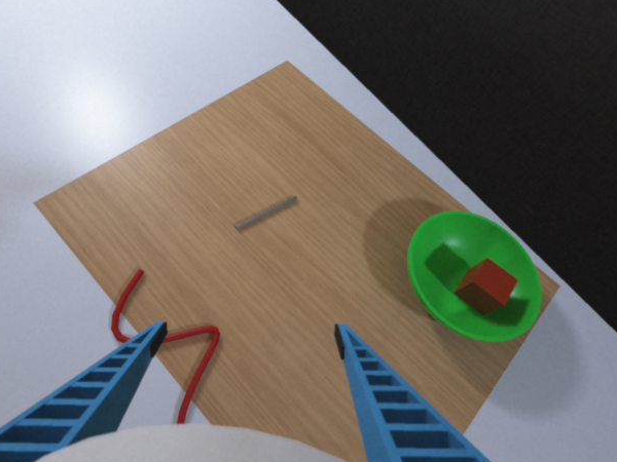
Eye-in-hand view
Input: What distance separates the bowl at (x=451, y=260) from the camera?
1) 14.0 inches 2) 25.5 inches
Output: 1
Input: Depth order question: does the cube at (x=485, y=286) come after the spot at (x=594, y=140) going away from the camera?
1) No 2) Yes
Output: 1
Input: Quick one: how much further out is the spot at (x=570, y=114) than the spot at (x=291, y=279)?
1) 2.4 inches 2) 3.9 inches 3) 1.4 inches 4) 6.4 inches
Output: 4
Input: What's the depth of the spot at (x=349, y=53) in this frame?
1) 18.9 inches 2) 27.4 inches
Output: 2
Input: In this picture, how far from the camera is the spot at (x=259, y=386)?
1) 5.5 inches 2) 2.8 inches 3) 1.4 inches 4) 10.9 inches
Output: 4
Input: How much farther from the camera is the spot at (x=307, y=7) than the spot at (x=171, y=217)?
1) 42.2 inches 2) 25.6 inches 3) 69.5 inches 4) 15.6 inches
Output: 4
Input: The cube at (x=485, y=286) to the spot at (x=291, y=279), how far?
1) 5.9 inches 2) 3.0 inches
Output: 1
